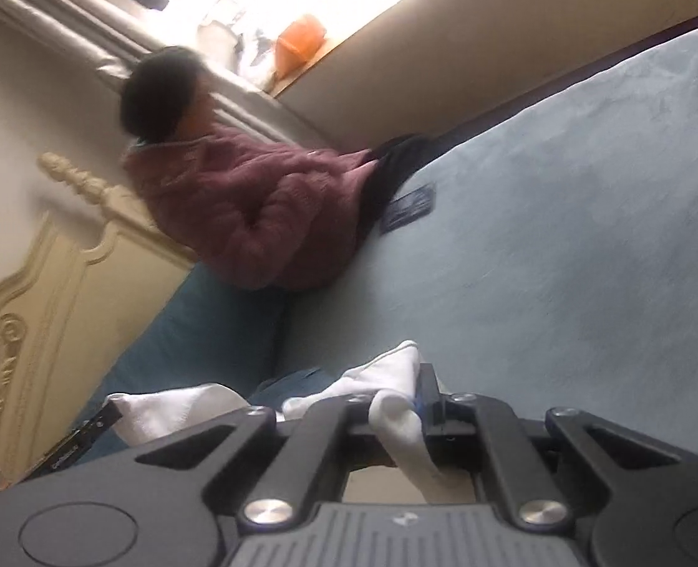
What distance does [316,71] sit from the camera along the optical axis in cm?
151.8

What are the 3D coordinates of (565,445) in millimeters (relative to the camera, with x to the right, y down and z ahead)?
(39, 30, 75)

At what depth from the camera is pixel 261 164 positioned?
1.036 m

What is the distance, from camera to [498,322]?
66.2 centimetres

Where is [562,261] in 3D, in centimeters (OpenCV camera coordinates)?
(30.6, -3.3, 61.6)

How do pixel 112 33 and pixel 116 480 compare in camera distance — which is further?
pixel 112 33

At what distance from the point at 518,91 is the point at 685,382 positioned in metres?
1.258

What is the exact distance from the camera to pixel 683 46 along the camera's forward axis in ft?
1.841

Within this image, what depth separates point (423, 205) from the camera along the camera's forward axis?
0.930 meters

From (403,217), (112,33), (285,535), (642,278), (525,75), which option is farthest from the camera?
(112,33)

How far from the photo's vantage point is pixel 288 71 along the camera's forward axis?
167.4 centimetres

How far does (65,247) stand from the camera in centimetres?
141.3

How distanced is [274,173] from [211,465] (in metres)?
1.029

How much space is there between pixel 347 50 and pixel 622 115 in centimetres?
105.5

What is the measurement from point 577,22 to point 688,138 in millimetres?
851

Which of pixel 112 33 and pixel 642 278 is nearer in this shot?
pixel 642 278

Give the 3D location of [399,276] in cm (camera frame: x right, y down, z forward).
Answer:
(9.8, -1.4, 89.3)

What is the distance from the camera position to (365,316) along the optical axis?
0.918m

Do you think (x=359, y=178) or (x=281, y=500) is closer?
(x=281, y=500)

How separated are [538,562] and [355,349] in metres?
0.858

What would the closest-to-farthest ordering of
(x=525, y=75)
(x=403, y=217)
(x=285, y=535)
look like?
(x=285, y=535)
(x=403, y=217)
(x=525, y=75)

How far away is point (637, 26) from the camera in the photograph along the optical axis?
3.424ft

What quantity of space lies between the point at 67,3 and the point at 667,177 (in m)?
2.324
